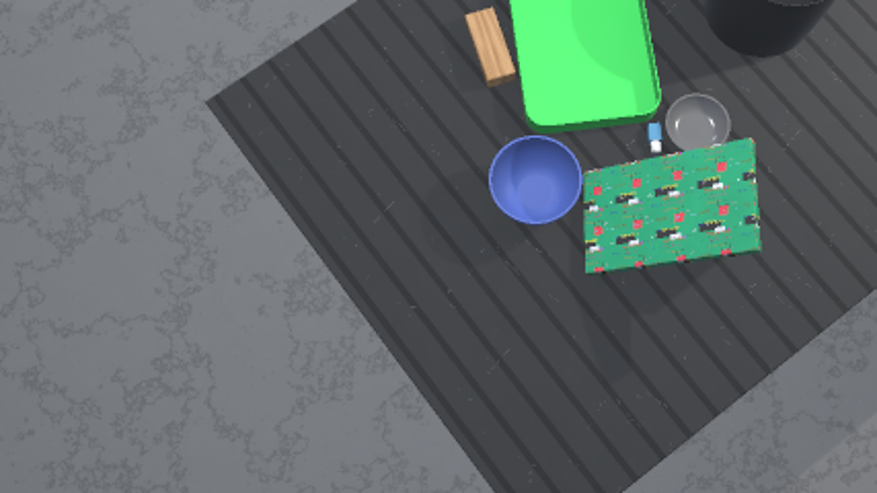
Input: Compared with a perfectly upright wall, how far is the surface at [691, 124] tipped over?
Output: about 88°
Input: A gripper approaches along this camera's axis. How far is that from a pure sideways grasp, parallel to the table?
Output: about 73°
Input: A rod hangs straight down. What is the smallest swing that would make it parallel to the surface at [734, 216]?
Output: about 59°
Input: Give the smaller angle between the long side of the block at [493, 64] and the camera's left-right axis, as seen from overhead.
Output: about 73°
